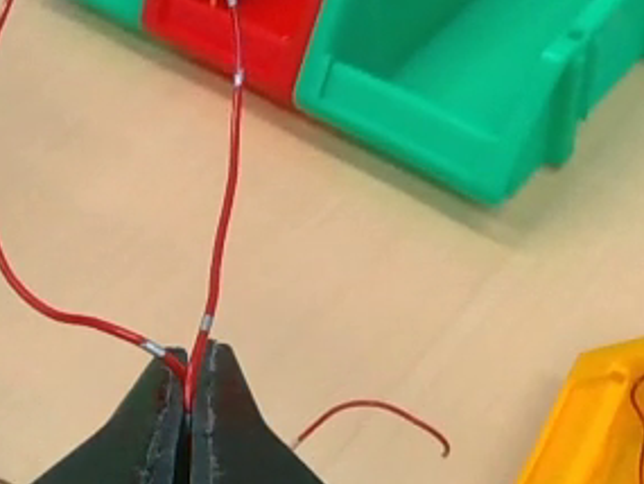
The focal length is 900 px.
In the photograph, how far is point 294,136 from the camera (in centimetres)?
47.5

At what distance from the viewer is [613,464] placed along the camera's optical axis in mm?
323

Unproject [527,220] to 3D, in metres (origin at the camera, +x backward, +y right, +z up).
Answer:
(-0.420, 0.093, 0.010)

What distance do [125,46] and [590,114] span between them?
274 millimetres

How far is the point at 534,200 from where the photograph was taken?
427mm

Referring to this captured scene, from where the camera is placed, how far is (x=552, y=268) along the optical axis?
402mm

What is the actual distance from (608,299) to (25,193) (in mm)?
298

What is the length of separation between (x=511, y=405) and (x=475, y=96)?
179mm

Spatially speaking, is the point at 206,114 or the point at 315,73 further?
the point at 206,114

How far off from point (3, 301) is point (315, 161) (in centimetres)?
17.2

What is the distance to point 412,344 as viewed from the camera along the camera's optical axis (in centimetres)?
38.5

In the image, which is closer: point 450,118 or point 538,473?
point 538,473

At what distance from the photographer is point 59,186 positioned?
47.4 cm

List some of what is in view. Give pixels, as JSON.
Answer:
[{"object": "thin red cable", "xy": [236, 109]}]

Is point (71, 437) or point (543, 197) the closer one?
point (71, 437)

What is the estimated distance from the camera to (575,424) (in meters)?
0.313

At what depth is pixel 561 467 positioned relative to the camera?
0.992 ft

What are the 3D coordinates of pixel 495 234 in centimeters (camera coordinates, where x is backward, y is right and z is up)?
(-41.7, 7.8, 0.4)
